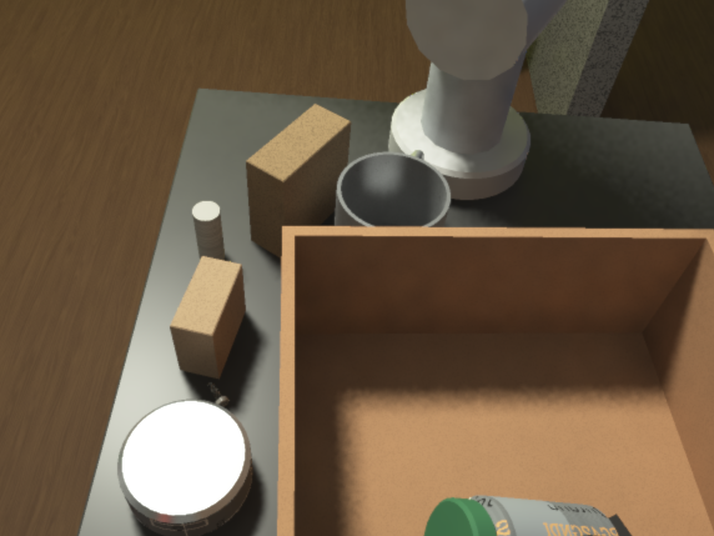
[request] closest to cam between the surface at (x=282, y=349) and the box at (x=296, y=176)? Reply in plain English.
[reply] The surface at (x=282, y=349) sits closer.
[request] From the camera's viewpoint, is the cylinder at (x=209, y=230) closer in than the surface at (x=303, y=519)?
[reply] Nope
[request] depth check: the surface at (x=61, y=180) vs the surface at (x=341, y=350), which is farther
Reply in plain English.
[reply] I think the surface at (x=61, y=180).
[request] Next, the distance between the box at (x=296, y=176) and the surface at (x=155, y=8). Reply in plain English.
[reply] Looks like 1961 millimetres.
